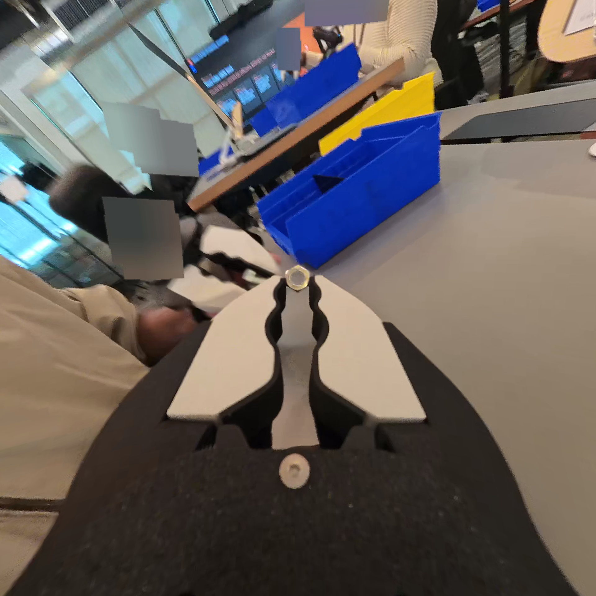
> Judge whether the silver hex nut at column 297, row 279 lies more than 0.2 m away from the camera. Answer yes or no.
no
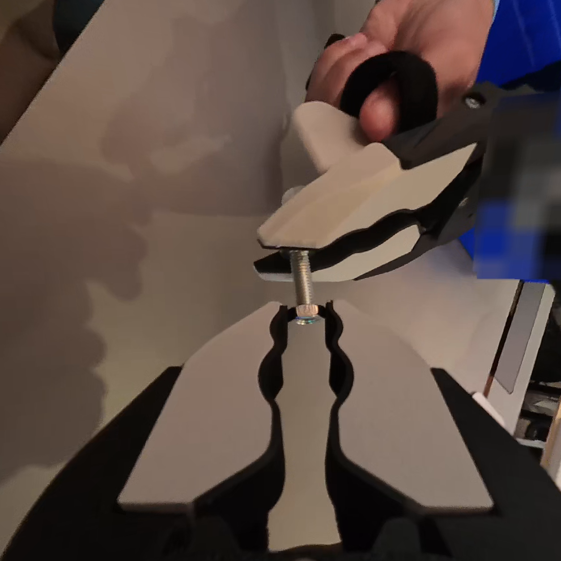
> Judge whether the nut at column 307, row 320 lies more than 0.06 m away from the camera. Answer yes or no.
yes
